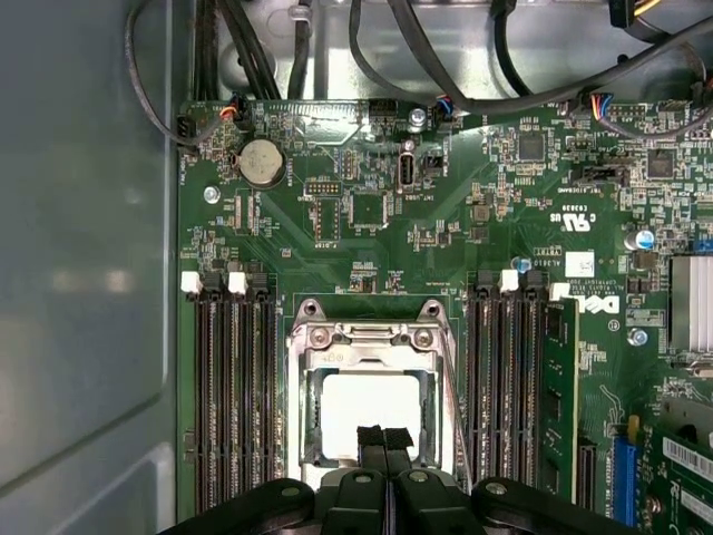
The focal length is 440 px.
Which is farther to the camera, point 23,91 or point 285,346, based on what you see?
point 285,346

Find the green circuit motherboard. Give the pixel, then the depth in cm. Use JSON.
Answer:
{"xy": [445, 235], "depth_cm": 20.0}

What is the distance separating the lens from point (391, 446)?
0.142 m

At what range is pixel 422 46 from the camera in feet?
0.490

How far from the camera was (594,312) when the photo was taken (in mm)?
199

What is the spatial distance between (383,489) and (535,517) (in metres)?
0.035

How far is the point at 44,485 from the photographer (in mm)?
125

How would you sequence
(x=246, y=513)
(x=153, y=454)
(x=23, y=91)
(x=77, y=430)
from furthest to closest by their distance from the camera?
(x=153, y=454) > (x=77, y=430) > (x=23, y=91) > (x=246, y=513)

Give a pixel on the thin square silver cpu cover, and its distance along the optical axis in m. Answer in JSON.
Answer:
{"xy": [363, 353], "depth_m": 0.195}

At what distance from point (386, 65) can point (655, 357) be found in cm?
18.6

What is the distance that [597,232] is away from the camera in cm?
19.9

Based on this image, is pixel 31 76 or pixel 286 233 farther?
pixel 286 233

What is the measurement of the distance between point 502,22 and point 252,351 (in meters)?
0.192

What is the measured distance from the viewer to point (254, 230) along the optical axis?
0.668 feet

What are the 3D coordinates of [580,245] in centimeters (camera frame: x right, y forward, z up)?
(10.2, 19.9, 1.2)

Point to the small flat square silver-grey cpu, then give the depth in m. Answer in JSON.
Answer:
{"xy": [368, 406], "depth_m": 0.193}

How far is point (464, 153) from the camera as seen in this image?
0.201 m

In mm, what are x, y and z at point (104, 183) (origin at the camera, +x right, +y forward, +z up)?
(-88, 153, 31)

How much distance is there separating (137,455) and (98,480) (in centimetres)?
2.5

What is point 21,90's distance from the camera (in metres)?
0.116

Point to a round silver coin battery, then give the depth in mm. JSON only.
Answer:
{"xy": [261, 163], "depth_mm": 197}
